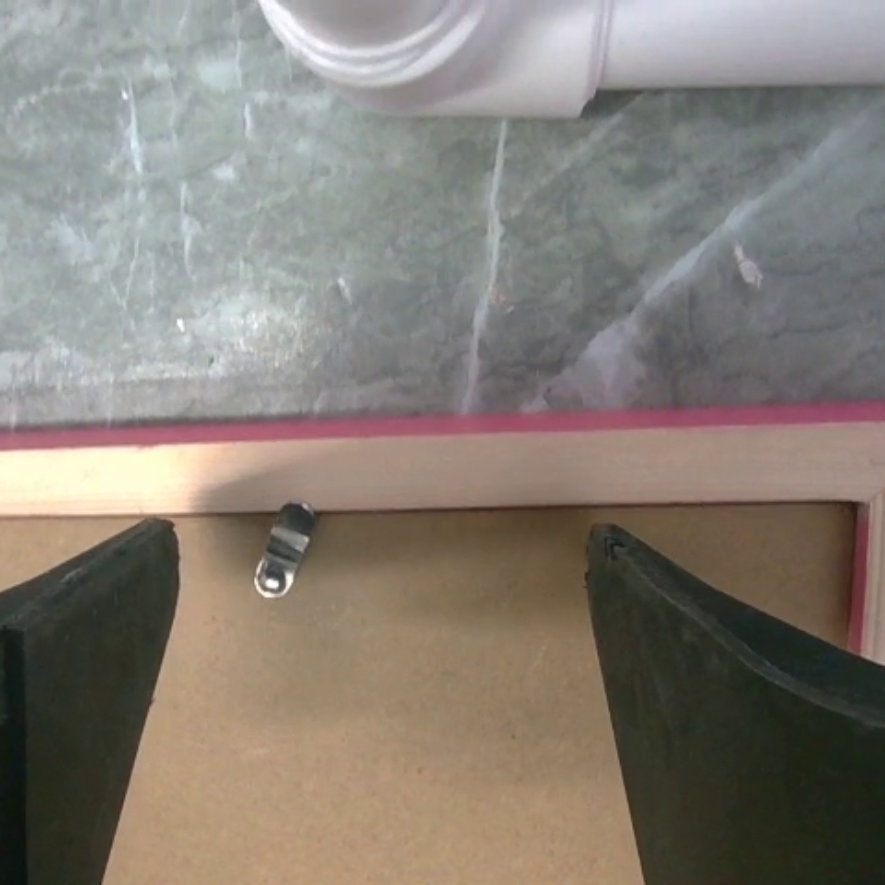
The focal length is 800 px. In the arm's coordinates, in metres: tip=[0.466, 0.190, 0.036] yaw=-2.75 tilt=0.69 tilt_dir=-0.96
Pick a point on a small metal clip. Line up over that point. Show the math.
Small metal clip: at (294, 520)
Where the gripper would land: (390, 521)
Offset right in the image: about -0.020 m
Offset up in the image: about -0.001 m
Image right, in the arm's axes = (cos(yaw), sin(yaw)) = (cos(-2.75), sin(-2.75)) = (-0.924, -0.382)
Image up, in the arm's axes = (-sin(yaw), cos(yaw)) = (0.382, -0.924)
Move = offset right * image right + offset up * image up = -0.020 * (-0.924, -0.382) + (-0.001) * (0.382, -0.924) = (0.018, 0.009) m
Target = tip + move = (0.466, 0.190) + (0.018, 0.009) = (0.484, 0.199) m
Length of the move = sqrt(0.018^2 + 0.009^2) = 0.02012 m
Lined up before the move (within 0.02 m)? 0.02012 >= 0.02, so no
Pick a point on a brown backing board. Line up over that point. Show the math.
Brown backing board: at (375, 747)
Where the gripper would land: (390, 521)
Offset right in the image: about -0.006 m
Offset up in the image: about -0.060 m
Image right, in the arm's axes = (cos(yaw), sin(yaw)) = (cos(-2.75), sin(-2.75)) = (-0.924, -0.382)
Image up, in the arm's axes = (-sin(yaw), cos(yaw)) = (0.382, -0.924)
Move = offset right * image right + offset up * image up = -0.006 * (-0.924, -0.382) + (-0.060) * (0.382, -0.924) = (-0.017, 0.058) m
Target = tip + move = (0.466, 0.190) + (-0.017, 0.058) = (0.449, 0.248) m
Length of the move = sqrt((-0.017)^2 + 0.058^2) = 0.060 m
Lined up before the move (within 0.02 m)? 0.060 >= 0.02, so no
